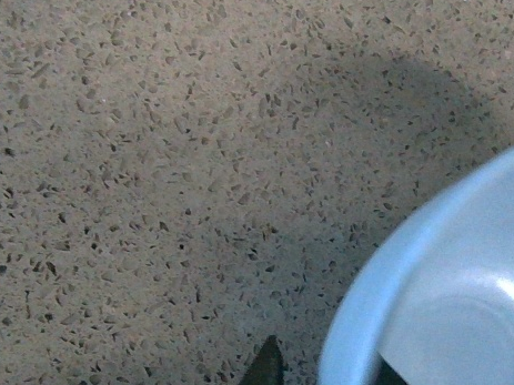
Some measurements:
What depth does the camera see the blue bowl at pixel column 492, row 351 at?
13.4 cm
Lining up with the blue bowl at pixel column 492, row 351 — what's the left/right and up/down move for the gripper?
Right by 5.9 cm; down by 2.2 cm
